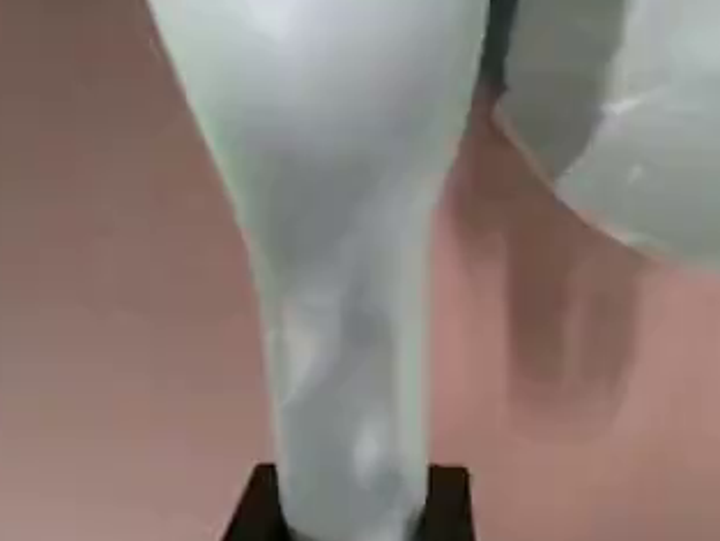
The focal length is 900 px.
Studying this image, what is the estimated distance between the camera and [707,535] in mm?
256

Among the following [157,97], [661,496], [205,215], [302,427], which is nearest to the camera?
[302,427]

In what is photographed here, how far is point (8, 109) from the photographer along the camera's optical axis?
0.17 m

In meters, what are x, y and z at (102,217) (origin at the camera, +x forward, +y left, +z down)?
(0.192, 0.054, -0.011)

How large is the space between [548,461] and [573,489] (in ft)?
0.05

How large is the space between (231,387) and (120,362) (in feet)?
0.09

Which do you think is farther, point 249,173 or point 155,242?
point 155,242

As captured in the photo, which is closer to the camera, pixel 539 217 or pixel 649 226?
pixel 649 226

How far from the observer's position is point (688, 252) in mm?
132

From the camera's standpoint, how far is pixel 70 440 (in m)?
0.26

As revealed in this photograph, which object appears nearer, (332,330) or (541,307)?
(332,330)

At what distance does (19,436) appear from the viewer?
0.26 meters

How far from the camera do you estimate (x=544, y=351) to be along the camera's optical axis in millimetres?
206

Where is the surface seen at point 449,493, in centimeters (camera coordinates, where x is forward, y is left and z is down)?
(13.7, -1.4, 3.4)

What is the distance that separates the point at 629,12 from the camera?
5.39 inches

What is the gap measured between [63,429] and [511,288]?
0.14 m

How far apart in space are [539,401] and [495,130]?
0.08m

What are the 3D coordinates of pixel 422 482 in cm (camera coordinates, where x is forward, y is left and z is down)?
(13.4, -0.9, 3.1)

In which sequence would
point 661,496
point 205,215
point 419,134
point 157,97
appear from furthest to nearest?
point 661,496 → point 205,215 → point 157,97 → point 419,134

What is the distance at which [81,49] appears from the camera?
16.1 cm

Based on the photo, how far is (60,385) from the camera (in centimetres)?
23.8

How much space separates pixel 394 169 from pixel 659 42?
0.204 feet

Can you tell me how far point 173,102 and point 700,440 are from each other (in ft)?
0.50
